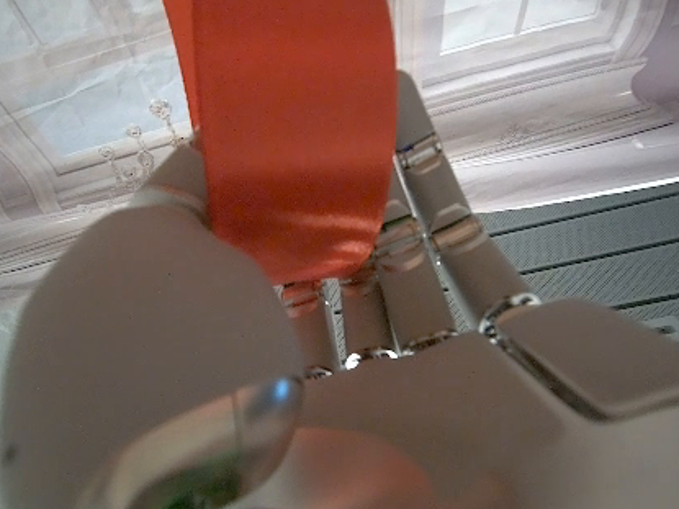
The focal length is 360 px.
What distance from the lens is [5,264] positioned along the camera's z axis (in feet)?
1.946

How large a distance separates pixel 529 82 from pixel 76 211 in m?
0.685

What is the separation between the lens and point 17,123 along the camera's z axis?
17.61 inches

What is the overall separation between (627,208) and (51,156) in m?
1.848

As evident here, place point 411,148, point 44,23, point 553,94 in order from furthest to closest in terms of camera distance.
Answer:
point 553,94 > point 44,23 > point 411,148

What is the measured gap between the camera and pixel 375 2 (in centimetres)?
8.0

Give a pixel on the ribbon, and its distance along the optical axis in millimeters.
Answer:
(288,121), 74 millimeters

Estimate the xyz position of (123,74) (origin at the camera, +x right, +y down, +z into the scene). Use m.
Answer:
(-0.268, -0.203, 0.431)

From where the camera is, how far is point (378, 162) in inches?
3.30

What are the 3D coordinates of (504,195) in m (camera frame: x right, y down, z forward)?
(0.267, -0.087, 0.648)

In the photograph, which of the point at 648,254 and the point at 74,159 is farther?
the point at 648,254

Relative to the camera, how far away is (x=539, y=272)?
1.438 meters

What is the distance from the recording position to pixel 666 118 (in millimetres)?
587

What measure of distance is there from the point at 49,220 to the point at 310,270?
2.144ft

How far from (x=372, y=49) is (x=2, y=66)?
549 mm

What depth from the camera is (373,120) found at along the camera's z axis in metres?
0.082

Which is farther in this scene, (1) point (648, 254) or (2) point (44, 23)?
(1) point (648, 254)

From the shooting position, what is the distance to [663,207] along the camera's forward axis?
1552 mm
